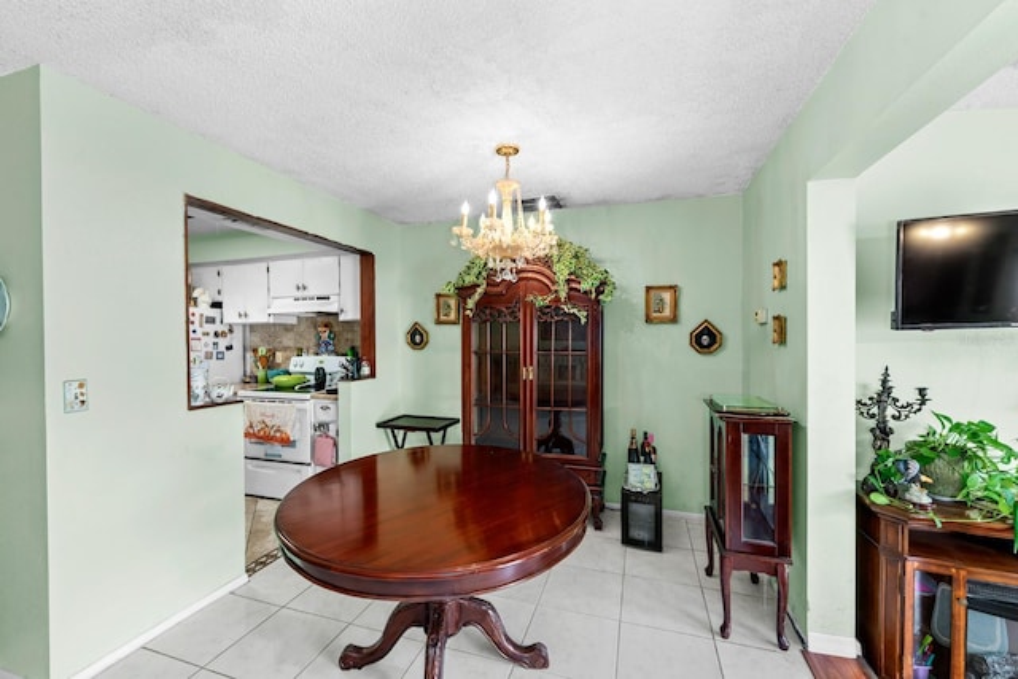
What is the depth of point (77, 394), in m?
1.731
